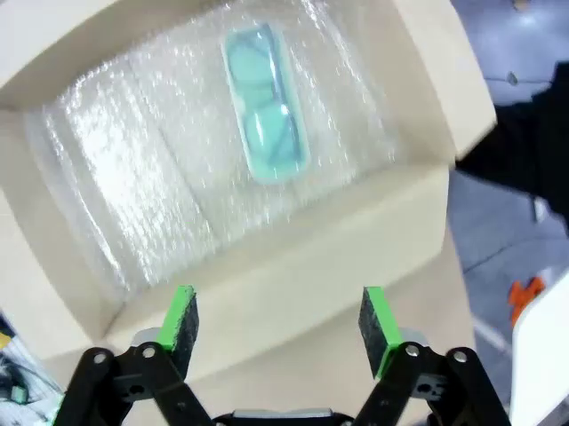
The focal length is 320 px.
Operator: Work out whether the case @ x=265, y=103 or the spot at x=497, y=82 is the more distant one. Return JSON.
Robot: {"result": "spot at x=497, y=82"}
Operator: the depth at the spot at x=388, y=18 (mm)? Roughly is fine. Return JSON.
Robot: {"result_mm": 232}
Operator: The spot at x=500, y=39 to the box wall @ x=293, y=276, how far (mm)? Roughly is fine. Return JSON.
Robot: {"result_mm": 1717}
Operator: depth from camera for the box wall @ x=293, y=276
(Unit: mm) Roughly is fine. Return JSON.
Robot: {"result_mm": 263}
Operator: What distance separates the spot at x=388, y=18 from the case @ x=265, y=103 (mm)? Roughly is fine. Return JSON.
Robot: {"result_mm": 138}
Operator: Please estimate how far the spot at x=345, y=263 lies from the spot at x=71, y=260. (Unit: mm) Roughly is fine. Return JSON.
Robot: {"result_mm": 254}
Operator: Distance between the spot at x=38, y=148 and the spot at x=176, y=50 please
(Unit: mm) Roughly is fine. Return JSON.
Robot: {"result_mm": 177}
